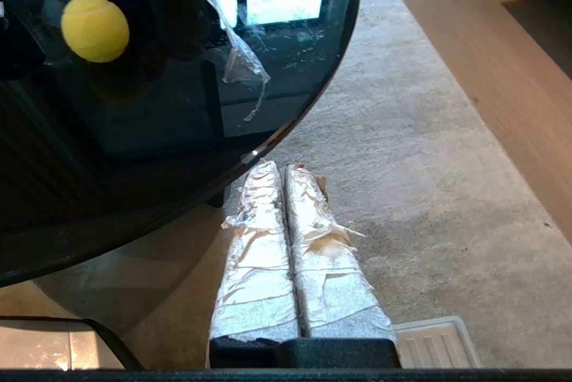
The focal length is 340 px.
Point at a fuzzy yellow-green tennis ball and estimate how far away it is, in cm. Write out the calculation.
Location: (94, 26)
Opposite edges: (61, 31), (128, 31)
Apparent span = 128 - 61 = 67 px
True span ~ 6.6 cm
Distance from the camera = focal length * true span / apparent span = 340 * 6.6 / 67 = 33.5 cm
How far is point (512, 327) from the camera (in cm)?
65.0
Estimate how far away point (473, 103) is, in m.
0.92
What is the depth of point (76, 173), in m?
0.32
